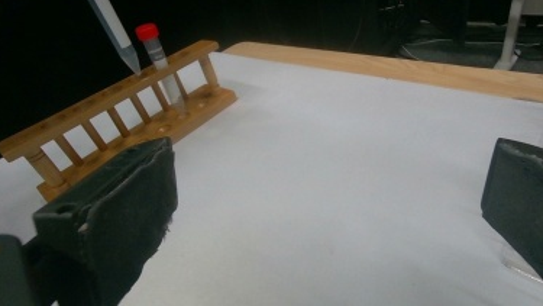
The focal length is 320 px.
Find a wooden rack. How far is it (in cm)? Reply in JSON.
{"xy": [210, 99], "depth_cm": 42.8}
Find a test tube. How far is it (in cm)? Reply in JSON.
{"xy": [146, 31], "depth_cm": 32.8}
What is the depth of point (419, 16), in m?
1.995
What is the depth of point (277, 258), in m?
0.231
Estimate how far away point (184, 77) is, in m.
0.547
